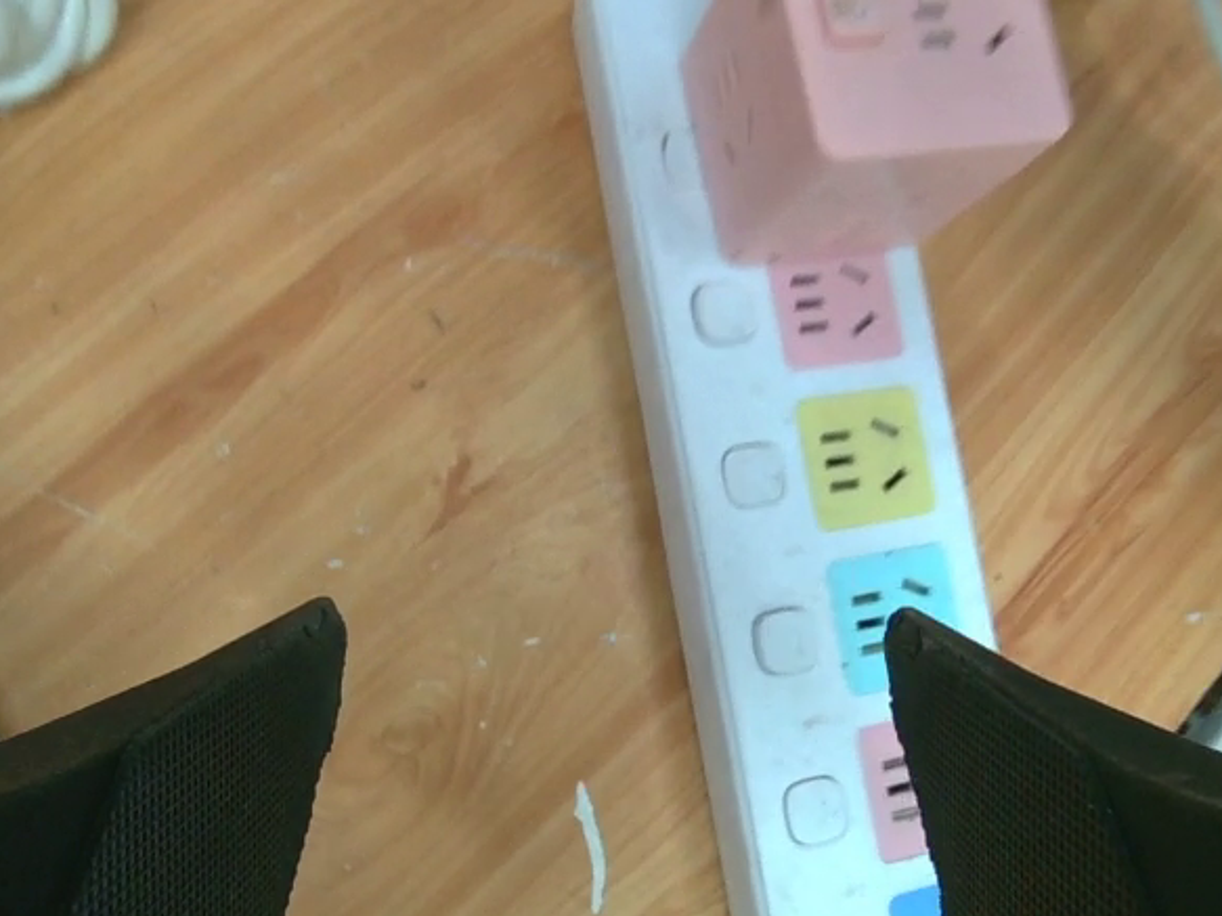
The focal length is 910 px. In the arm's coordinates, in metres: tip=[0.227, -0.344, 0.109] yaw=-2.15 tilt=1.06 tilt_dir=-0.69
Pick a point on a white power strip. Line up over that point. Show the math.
White power strip: pixel (818, 539)
Spot straight below the gripper: (543, 641)
Offset right in the picture: about 0.065 m
Offset up in the picture: about 0.027 m
Picture right, in the arm's axes = (cos(yaw), sin(yaw)) = (cos(-2.15), sin(-2.15)) = (-0.547, -0.837)
Picture up, in the arm's axes = (-sin(yaw), cos(yaw)) = (0.837, -0.547)
Move = offset right * picture right + offset up * picture up = 0.065 * (-0.547, -0.837) + 0.027 * (0.837, -0.547) = (-0.013, -0.069) m
Target = tip + move = (0.227, -0.344) + (-0.013, -0.069) = (0.214, -0.413) m
Distance to move = sqrt((-0.013)^2 + (-0.069)^2) = 0.070 m
Lined up already (within 0.02 m)? 0.070 >= 0.02, so no
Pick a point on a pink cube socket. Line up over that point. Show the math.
Pink cube socket: pixel (875, 105)
Spot straight below the gripper: (543, 641)
Offset right in the picture: about 0.051 m
Offset up in the picture: about 0.103 m
Picture right, in the arm's axes = (cos(yaw), sin(yaw)) = (cos(-2.15), sin(-2.15)) = (-0.547, -0.837)
Picture up, in the arm's axes = (-sin(yaw), cos(yaw)) = (0.837, -0.547)
Move = offset right * picture right + offset up * picture up = 0.051 * (-0.547, -0.837) + 0.103 * (0.837, -0.547) = (0.058, -0.099) m
Target = tip + move = (0.227, -0.344) + (0.058, -0.099) = (0.285, -0.443) m
Distance to move = sqrt(0.058^2 + (-0.099)^2) = 0.115 m
Lined up already (within 0.02 m)? 0.115 >= 0.02, so no
